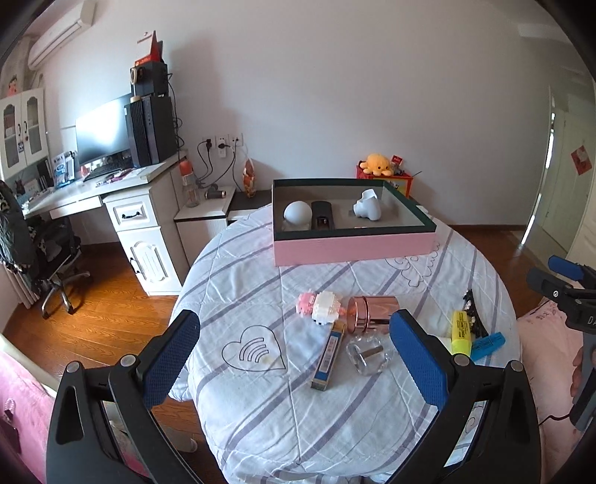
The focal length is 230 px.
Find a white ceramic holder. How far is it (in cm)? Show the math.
Pixel: (367, 207)
Edges: (352, 209), (379, 203)
Size in pixels = √((379 - 352)² + (209 - 203)²) = 28 px
Real size ≈ 5.7 cm
Depth = focal length · real size / size in pixels = 230 · 5.7 / 28 = 46.8 cm
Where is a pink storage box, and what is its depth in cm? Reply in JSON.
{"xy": [354, 245], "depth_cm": 34.5}
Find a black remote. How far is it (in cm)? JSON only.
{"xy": [322, 218], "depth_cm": 43.9}
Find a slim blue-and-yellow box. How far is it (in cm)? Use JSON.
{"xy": [327, 356], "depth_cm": 20.6}
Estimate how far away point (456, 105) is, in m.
1.169
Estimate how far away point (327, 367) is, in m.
0.195
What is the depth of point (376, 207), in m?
0.438
